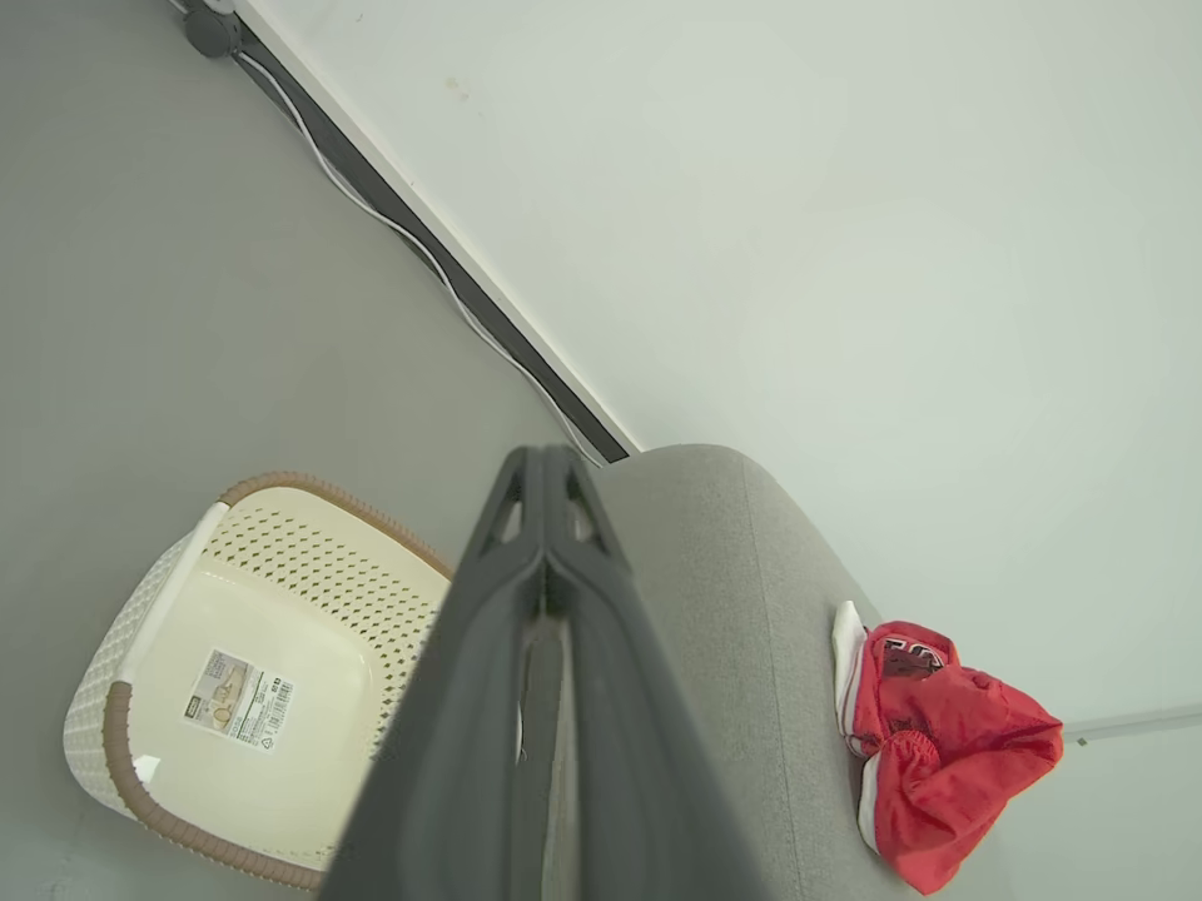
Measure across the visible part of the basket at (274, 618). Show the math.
True span ≈ 22.5 cm
Endpoints: (174, 840), (334, 488)
Span in the image = √((334 − 174)² + (840 − 488)²) = 387 px
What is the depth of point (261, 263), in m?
0.651
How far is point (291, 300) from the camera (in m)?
0.665
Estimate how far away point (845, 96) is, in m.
0.644
